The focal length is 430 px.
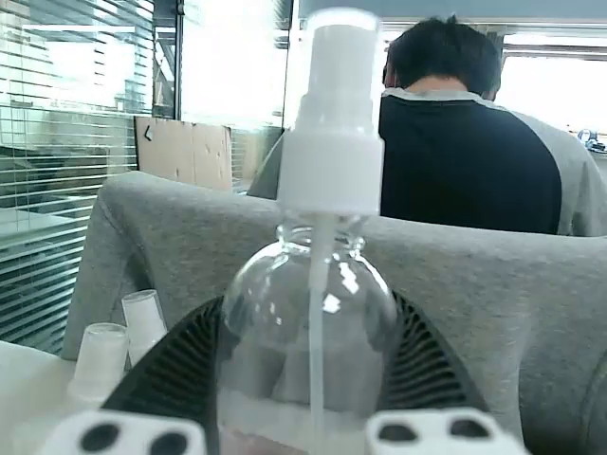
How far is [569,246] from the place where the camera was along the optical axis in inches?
9.41

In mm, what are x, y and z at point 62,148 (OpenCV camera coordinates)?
(-648, -206, 1113)

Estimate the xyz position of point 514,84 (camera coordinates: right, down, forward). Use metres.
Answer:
(0.886, -0.626, 1.880)

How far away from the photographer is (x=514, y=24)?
180.5 cm

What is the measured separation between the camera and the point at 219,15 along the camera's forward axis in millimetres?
1640

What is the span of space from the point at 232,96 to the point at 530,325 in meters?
1.682

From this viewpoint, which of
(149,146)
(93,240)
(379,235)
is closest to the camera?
(379,235)

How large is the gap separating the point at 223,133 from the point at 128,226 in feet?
3.847

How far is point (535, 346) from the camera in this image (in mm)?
268

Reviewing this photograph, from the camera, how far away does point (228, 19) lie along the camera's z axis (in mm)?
1696

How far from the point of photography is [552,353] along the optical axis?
26.8 centimetres

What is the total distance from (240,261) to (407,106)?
45.5 centimetres

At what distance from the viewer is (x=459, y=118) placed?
2.073 ft

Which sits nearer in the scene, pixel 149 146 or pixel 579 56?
pixel 149 146

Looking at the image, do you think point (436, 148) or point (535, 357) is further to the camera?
point (436, 148)

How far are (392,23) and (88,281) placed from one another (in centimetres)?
190.6

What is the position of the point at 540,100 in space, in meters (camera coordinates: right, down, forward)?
(0.988, -0.550, 1.860)

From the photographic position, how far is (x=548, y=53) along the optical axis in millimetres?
1814

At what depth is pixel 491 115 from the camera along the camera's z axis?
0.623m

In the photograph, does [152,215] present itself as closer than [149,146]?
Yes

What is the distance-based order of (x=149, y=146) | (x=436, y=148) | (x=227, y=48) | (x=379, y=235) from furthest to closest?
(x=227, y=48), (x=149, y=146), (x=436, y=148), (x=379, y=235)

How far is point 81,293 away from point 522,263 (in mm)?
341
